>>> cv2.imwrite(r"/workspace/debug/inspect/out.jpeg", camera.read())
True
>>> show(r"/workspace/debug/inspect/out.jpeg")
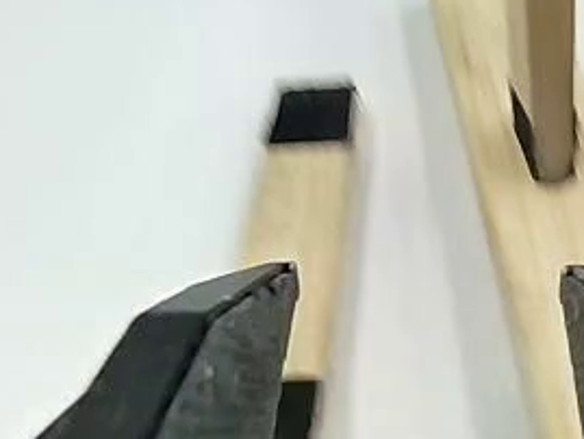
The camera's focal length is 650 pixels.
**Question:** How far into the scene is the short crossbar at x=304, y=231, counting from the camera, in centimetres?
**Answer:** 16.8 cm.

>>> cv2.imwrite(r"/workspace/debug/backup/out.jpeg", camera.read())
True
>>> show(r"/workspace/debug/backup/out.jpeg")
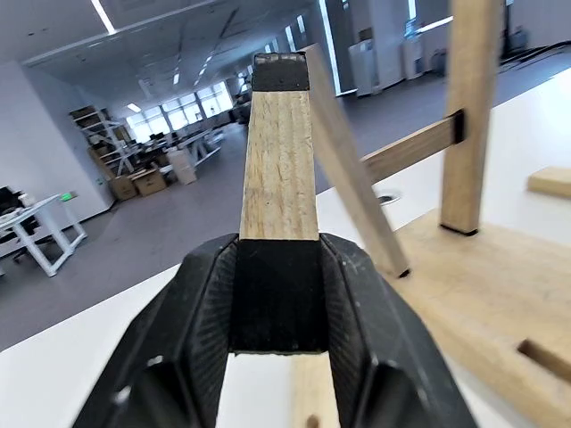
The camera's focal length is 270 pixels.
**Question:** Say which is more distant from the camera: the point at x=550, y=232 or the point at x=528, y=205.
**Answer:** The point at x=528, y=205.

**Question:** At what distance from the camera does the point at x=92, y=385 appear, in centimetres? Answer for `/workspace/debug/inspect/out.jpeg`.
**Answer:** 7.0 cm.

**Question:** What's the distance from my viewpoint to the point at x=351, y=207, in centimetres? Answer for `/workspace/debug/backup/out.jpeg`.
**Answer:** 24.2 cm.

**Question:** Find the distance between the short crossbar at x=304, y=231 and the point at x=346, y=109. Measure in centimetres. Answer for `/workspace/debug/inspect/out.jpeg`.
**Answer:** 4.5 cm.

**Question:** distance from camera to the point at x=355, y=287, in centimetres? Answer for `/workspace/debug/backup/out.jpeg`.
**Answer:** 6.3 cm.

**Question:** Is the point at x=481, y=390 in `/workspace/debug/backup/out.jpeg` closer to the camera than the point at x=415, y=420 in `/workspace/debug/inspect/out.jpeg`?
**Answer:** No.

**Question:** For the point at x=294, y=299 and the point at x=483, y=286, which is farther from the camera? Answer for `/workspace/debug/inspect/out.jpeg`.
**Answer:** The point at x=483, y=286.

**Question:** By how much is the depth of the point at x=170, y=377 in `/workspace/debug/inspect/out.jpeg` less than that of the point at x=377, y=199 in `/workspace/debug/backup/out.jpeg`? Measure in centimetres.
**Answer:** 15.7 cm.

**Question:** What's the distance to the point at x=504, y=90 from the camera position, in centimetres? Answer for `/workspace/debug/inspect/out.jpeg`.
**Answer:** 18.2 cm.

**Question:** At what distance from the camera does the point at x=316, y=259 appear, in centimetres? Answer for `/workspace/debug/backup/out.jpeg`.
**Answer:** 9.1 cm.

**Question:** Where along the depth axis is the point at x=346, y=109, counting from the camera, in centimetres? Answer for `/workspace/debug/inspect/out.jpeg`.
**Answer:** 19.3 cm.

